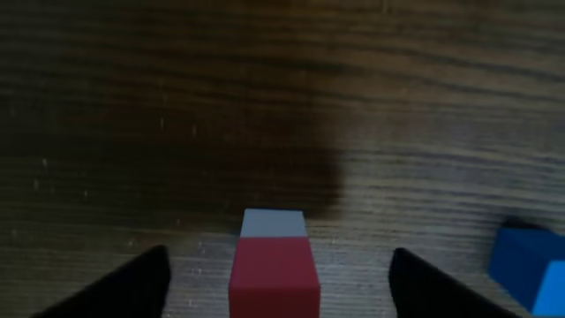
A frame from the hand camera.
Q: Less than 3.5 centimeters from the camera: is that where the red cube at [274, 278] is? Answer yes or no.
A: no
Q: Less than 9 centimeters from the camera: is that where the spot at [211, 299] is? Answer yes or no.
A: no
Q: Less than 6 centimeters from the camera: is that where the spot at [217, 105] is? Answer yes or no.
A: no
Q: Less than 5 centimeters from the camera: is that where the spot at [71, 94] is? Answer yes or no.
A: no
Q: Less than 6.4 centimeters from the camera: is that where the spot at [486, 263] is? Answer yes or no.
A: no
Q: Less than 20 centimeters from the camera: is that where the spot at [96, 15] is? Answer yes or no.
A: yes
